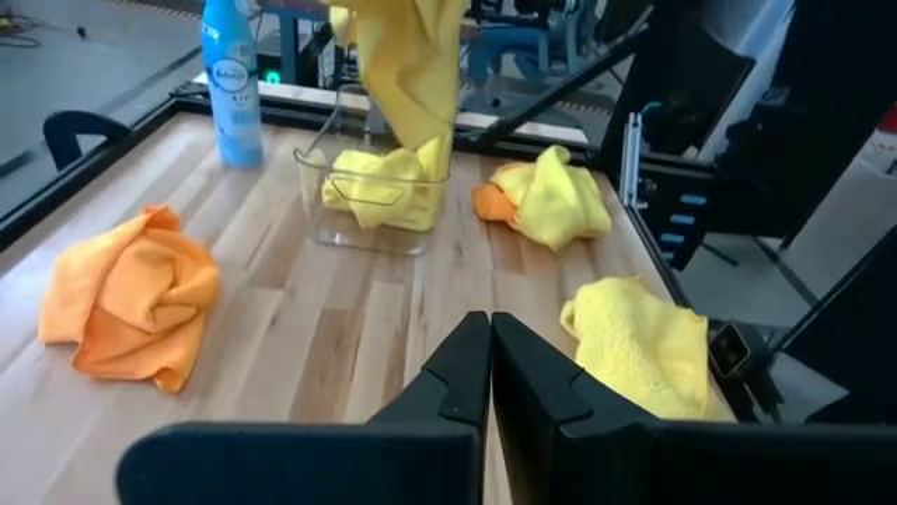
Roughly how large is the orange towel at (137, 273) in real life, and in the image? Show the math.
Actual size ≈ 16.2 cm
Edge pixels: (104, 378), (158, 207)
Size in the image = sqrt((158 - 104)^2 + (378 - 207)^2) = 179 px
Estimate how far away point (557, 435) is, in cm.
6.1
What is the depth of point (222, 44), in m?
0.533
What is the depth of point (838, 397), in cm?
160.9
